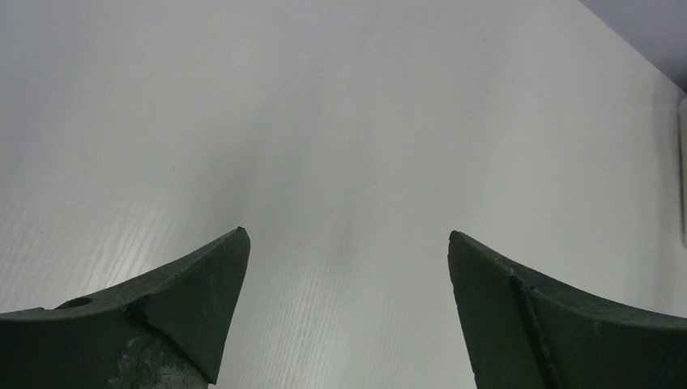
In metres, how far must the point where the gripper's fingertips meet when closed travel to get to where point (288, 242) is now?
0.158

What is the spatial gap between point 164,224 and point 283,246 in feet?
0.303

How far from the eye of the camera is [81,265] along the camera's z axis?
0.773 feet

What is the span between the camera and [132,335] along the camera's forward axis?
0.069 metres

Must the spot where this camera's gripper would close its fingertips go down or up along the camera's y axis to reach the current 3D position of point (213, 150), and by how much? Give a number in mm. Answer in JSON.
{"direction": "up", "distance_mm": 56}

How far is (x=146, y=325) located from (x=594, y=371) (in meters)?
0.088

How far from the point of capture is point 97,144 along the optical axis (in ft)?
0.814

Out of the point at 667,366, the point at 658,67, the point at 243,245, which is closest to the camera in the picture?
the point at 667,366

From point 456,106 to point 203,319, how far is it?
1.206ft

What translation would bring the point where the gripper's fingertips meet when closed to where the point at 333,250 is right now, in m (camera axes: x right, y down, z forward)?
(-0.013, 0.030, 0.164)

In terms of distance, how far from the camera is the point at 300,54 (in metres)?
0.326

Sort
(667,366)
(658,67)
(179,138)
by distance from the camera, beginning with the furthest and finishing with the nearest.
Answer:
(658,67), (179,138), (667,366)

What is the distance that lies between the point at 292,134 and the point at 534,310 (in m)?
0.263

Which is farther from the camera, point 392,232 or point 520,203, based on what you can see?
point 520,203

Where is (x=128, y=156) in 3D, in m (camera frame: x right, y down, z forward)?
(-0.163, -0.031, 0.256)

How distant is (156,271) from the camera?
0.094 meters

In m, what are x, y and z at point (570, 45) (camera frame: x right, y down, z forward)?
(0.329, -0.227, 0.515)

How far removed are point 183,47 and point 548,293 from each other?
30.6cm

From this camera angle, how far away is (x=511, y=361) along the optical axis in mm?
92

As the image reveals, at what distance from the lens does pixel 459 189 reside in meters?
0.386

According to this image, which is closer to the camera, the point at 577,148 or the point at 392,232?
the point at 392,232

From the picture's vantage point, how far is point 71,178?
23.9cm

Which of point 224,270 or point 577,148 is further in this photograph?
point 577,148

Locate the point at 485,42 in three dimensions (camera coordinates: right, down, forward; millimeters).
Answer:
(171, -195, 436)

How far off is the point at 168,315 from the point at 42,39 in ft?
0.895

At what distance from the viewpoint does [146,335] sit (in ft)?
0.243

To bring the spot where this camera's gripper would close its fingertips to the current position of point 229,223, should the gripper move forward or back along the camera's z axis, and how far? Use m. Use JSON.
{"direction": "forward", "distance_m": 0.130}
